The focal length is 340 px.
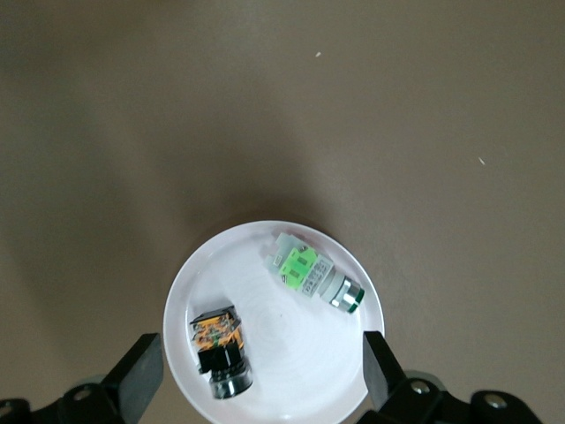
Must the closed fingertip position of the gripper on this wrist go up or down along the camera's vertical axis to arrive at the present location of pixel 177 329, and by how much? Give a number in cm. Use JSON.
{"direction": "down", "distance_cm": 4.0}

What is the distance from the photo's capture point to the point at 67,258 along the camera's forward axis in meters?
0.308

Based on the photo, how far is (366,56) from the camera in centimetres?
29.2

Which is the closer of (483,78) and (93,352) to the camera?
(483,78)

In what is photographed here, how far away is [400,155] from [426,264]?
0.095 meters

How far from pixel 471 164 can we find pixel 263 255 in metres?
0.191

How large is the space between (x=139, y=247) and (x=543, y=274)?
346 mm

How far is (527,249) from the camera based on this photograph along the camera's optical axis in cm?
28.3

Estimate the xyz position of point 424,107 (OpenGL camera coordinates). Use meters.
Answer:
(0.119, 0.090, -0.289)

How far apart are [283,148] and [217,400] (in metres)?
0.224

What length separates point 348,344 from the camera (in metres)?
0.288

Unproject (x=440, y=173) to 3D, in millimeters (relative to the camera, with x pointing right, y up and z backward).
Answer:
(132, 34, -288)

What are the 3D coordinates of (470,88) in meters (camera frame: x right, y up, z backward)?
(0.157, 0.105, -0.286)

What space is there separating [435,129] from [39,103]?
1.165 feet

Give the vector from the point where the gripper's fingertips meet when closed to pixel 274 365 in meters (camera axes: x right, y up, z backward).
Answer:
(0.003, -0.071, -0.130)

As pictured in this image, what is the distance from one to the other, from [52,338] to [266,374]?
19.8 centimetres

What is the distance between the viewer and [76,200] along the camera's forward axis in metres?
0.308

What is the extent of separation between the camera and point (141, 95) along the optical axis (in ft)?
0.998

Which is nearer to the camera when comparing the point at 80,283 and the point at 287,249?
the point at 287,249

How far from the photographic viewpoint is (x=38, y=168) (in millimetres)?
310

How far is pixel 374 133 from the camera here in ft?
0.956

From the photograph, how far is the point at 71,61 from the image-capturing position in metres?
0.309

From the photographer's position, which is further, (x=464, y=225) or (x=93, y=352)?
(x=93, y=352)

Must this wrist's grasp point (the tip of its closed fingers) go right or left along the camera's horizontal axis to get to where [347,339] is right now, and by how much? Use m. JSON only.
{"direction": "right", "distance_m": 0.064}

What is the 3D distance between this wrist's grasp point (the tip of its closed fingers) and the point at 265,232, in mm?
128
